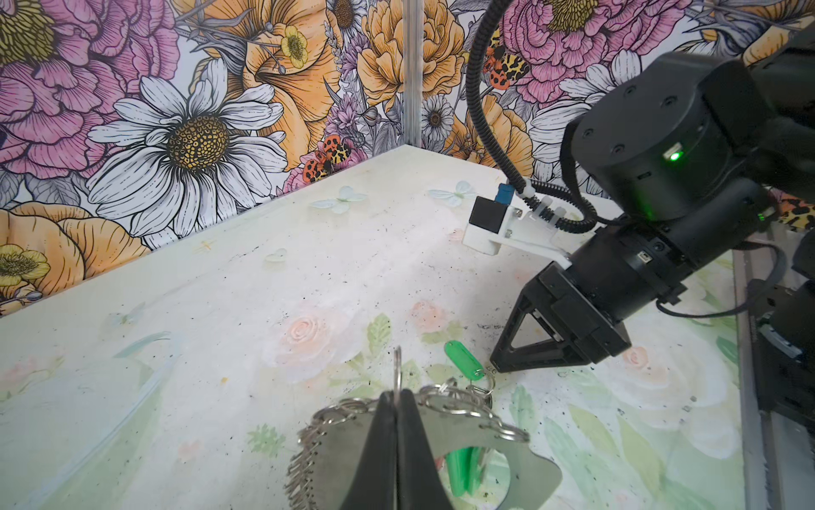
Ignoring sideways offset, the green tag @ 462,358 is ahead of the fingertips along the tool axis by 162 millimeters.
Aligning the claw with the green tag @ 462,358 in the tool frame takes 73 millimeters to the right and 152 millimeters down.
